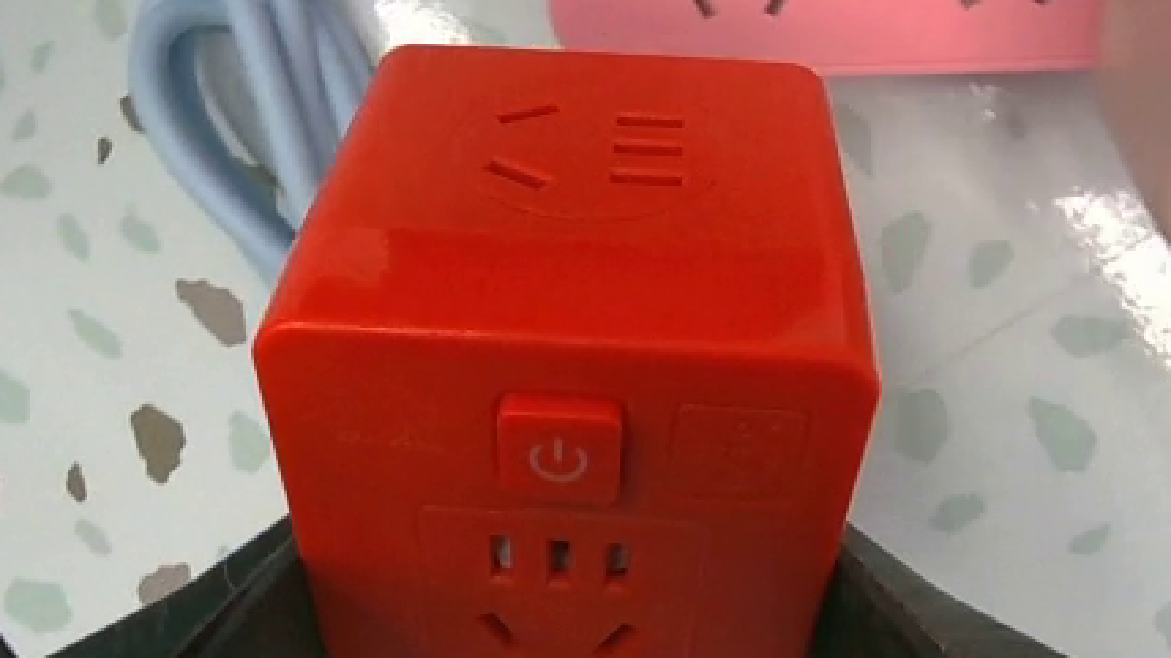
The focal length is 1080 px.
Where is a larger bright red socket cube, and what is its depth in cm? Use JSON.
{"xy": [569, 353], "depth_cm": 9.7}
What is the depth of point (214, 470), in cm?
26.3
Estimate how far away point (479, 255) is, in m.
0.104
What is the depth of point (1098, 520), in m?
0.214
